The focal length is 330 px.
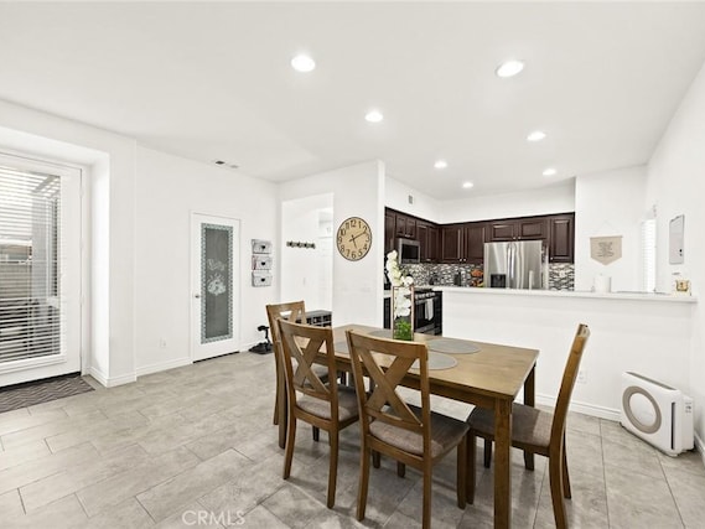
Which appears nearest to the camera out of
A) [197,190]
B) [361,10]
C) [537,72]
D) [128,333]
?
[361,10]

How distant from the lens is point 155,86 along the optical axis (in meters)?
2.55

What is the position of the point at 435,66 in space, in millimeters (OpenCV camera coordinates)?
(582, -1398, 2314)

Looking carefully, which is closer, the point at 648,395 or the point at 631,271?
the point at 648,395

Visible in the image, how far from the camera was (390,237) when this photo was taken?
16.3 ft

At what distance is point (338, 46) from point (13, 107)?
2.97 m

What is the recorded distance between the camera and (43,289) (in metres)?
3.48

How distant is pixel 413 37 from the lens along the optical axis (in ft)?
6.66

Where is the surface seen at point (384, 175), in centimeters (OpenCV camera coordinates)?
(45, -127, 466)

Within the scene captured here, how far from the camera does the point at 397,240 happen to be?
5149 mm

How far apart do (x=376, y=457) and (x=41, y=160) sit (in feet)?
14.6

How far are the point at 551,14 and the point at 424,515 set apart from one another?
2689mm

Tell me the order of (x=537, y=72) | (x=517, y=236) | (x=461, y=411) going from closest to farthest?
(x=537, y=72)
(x=461, y=411)
(x=517, y=236)

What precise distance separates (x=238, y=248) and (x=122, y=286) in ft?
5.58

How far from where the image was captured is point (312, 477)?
202 cm

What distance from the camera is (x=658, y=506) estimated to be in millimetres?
1834

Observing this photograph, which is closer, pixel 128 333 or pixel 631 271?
pixel 128 333

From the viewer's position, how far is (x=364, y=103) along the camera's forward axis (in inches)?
112

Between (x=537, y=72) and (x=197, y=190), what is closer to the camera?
(x=537, y=72)

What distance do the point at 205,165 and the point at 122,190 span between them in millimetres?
1234

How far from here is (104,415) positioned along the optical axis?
2.77 m

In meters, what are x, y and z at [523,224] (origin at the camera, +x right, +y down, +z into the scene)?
(3.07, -0.72, 5.96)

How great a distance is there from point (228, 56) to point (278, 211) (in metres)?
3.37
